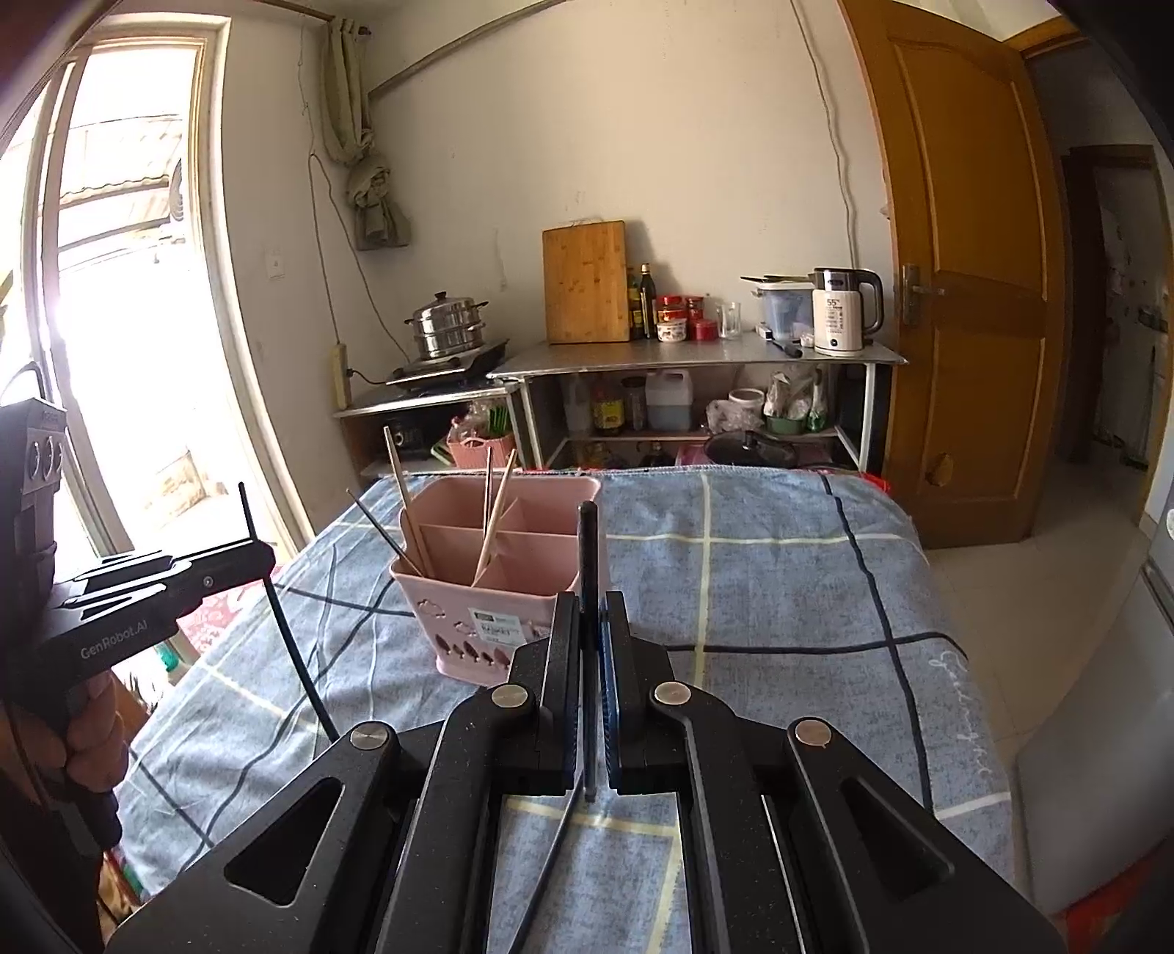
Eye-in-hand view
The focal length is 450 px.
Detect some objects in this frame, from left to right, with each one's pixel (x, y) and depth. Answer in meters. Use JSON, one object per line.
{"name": "pink plastic basket", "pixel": [469, 453], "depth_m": 1.408}
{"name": "pink plastic basket", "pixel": [474, 628], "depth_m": 0.305}
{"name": "clear plastic container", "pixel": [576, 390], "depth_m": 1.567}
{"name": "wooden cutting board", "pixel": [585, 271], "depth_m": 1.452}
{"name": "clear plastic container", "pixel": [633, 387], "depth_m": 1.549}
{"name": "dark glass bottle", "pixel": [647, 289], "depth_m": 1.438}
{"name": "clear plastic container", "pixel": [669, 393], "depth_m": 1.503}
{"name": "red lid jar", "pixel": [704, 329], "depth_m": 1.393}
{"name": "black frying pan", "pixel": [739, 448], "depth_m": 1.315}
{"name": "clear plastic container", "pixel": [784, 304], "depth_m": 1.198}
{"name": "electric kettle", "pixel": [840, 330], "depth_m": 0.991}

